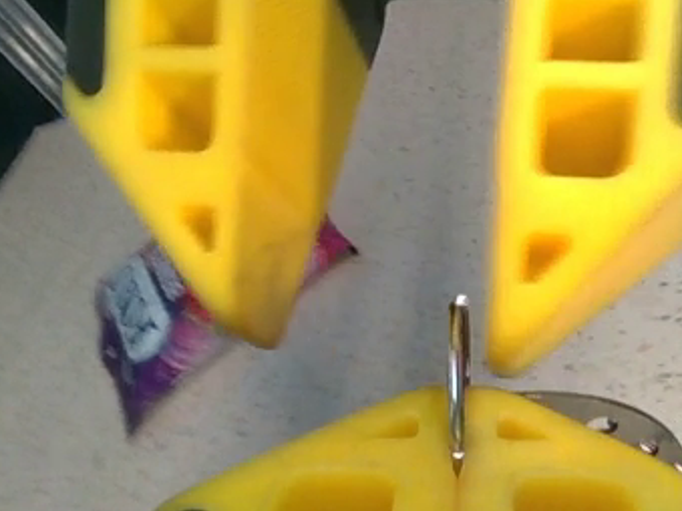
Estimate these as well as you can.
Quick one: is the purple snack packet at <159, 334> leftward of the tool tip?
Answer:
yes
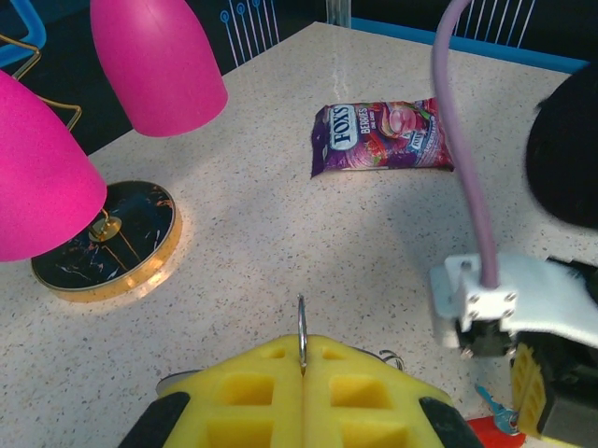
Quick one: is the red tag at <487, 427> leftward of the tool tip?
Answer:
no
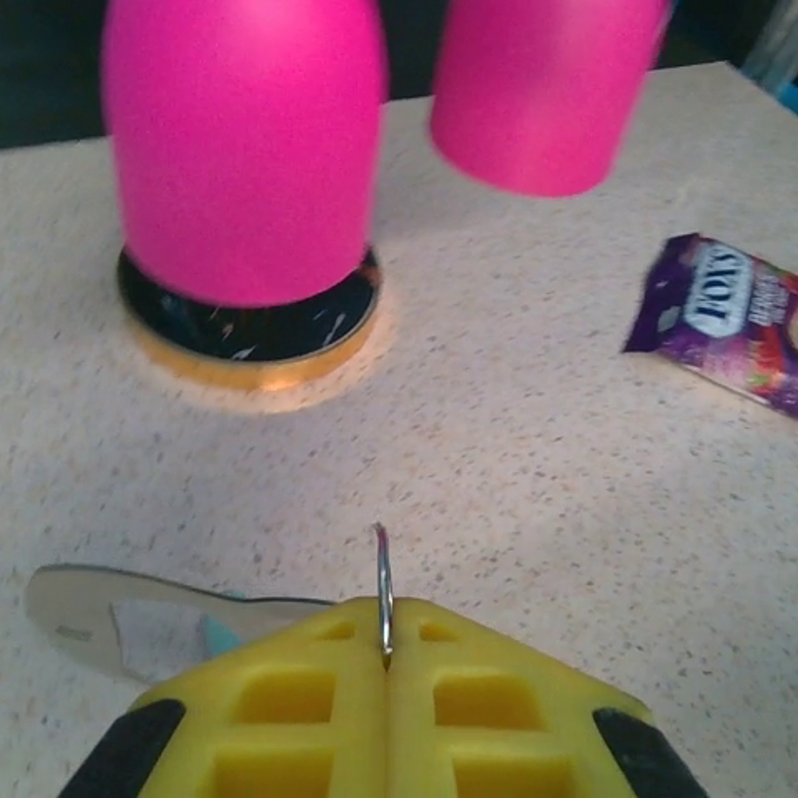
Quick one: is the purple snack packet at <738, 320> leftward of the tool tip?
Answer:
no
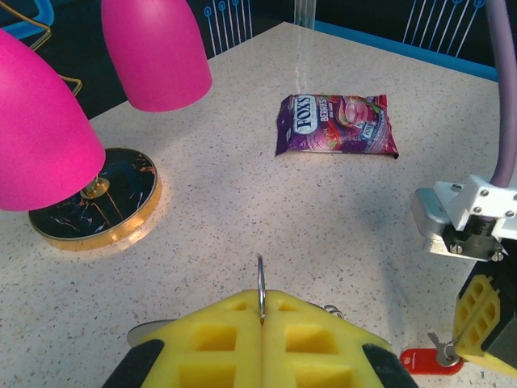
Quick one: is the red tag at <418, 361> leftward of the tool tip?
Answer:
no
